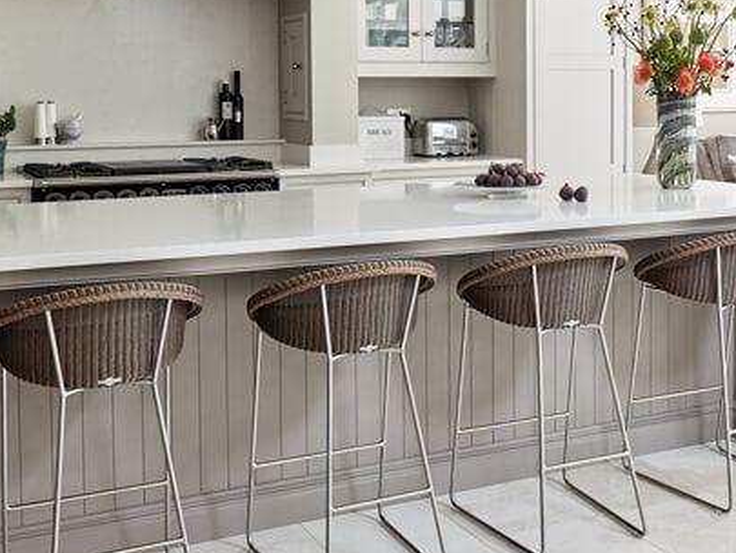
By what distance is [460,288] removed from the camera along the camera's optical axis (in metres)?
3.10

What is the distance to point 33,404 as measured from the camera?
3.06 m

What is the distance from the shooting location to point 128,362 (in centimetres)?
257

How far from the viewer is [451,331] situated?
3574 mm

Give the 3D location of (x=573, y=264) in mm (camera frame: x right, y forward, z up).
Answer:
(546, 3034, 32)

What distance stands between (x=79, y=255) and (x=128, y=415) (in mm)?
707

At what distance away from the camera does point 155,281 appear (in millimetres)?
2573

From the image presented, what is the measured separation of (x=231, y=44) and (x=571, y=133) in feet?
6.24

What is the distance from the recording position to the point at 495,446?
3678 mm

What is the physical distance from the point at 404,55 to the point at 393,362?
114 inches

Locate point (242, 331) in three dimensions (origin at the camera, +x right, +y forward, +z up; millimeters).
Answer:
(-348, 3257, -153)

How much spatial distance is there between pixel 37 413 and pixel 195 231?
648 millimetres

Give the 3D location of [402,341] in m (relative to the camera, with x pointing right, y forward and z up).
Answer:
(0.09, 2.89, -0.16)

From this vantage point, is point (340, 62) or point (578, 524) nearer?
point (578, 524)

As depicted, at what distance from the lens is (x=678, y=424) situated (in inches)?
157

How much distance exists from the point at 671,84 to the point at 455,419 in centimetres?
136

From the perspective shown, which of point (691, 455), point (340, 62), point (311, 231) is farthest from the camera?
point (340, 62)

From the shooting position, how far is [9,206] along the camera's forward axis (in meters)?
3.61

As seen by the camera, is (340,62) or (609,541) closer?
(609,541)

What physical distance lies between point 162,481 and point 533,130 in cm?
355

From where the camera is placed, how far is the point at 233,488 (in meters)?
3.31

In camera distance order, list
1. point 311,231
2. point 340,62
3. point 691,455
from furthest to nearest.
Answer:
point 340,62 > point 691,455 > point 311,231

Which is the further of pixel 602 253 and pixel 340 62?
pixel 340 62
